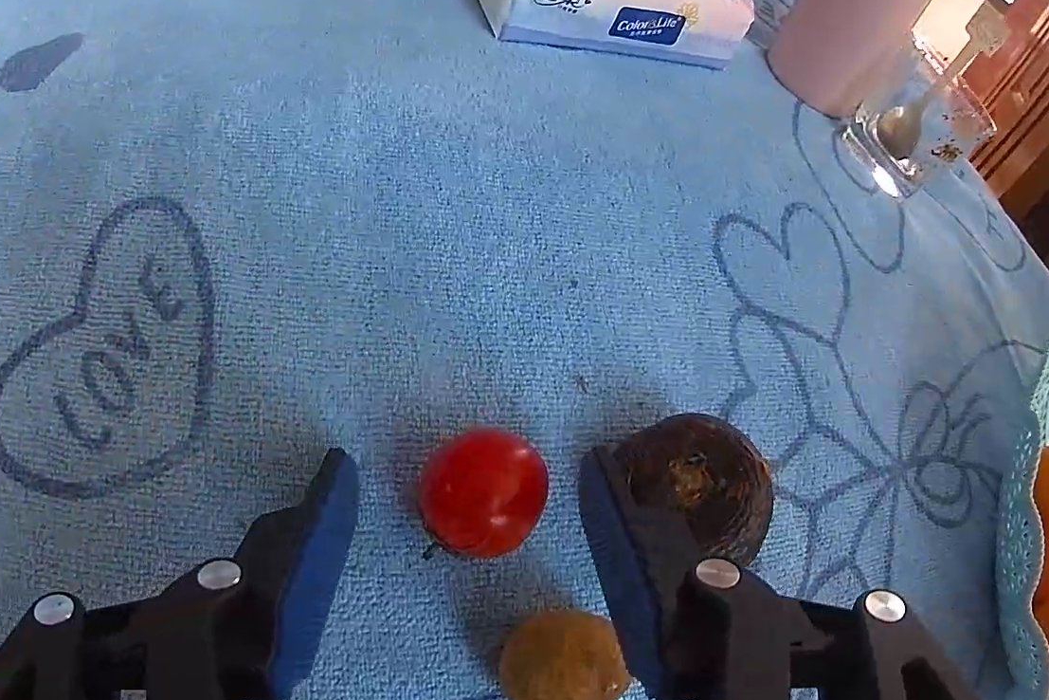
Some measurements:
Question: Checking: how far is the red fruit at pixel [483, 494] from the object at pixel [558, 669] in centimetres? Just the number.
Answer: 3.8

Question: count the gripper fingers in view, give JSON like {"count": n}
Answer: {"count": 2}

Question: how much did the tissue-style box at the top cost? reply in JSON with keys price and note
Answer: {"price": null, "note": "can't tell the price from the photo"}

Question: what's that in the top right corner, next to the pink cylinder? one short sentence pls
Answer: It's a clear glass container with a spoon in it.

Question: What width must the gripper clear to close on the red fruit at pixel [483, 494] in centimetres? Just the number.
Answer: 2.6

